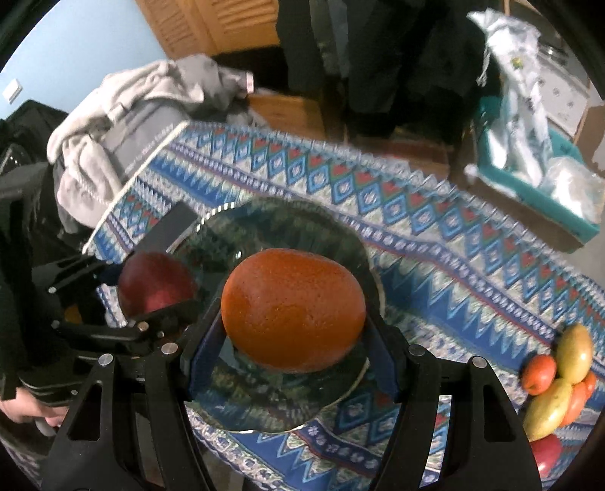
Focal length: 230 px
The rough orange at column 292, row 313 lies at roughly 8.4 centimetres from the camera.
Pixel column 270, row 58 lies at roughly 65.5 centimetres from the camera.
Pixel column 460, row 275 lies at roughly 18.7 centimetres from the camera.
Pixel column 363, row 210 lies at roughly 26.6 centimetres from the camera.
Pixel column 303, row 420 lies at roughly 13.6 centimetres from the camera.
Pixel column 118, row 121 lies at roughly 34.8 centimetres from the camera.
